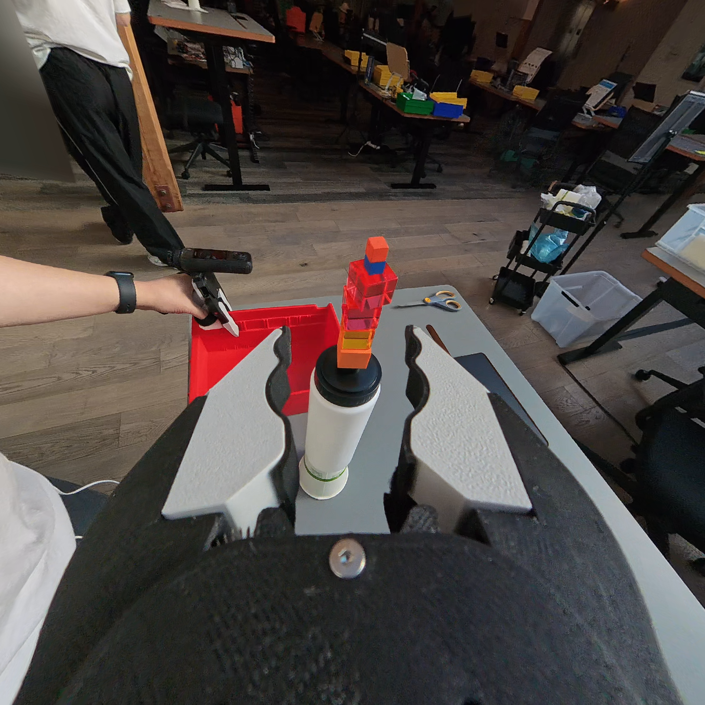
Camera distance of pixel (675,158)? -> 369 centimetres
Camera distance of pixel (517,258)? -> 190 centimetres
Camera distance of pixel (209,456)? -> 7 centimetres
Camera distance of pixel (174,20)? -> 181 centimetres
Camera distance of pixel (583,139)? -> 403 centimetres
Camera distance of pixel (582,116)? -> 355 centimetres
